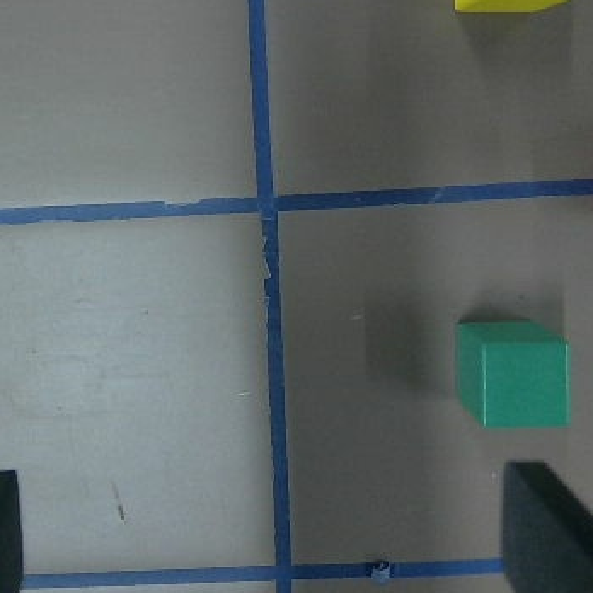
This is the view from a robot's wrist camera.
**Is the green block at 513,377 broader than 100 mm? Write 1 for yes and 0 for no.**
0

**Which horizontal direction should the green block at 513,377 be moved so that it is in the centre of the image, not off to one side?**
left

